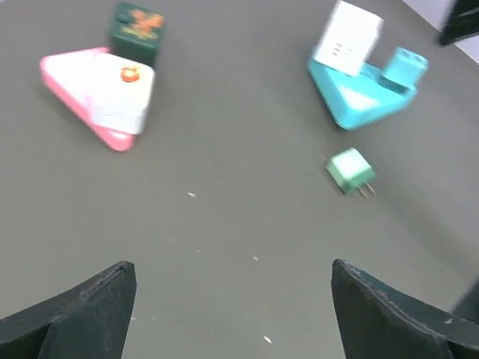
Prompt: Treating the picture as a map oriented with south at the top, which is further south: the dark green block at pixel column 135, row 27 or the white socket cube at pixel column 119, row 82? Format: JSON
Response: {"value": "the dark green block"}

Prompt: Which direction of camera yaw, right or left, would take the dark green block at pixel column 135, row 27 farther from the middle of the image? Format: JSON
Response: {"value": "right"}

